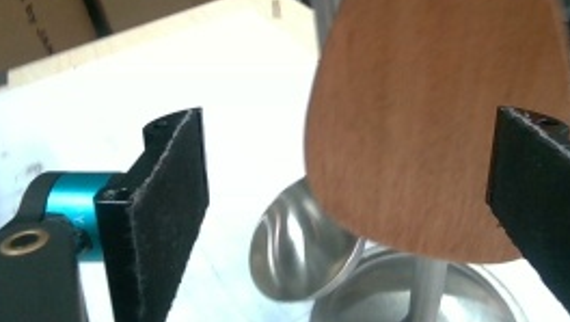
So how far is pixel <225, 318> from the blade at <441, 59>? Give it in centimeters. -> They're about 28.4 centimeters apart.
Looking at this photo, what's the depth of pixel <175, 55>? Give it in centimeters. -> Roughly 62.1 centimeters from the viewpoint.
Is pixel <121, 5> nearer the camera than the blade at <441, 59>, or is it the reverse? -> The blade at <441, 59> is closer to the camera.
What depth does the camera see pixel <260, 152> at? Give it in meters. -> 0.467 meters or so.
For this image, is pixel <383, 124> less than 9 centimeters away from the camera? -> No
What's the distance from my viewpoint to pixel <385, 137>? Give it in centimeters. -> Depth: 13.3 centimeters.
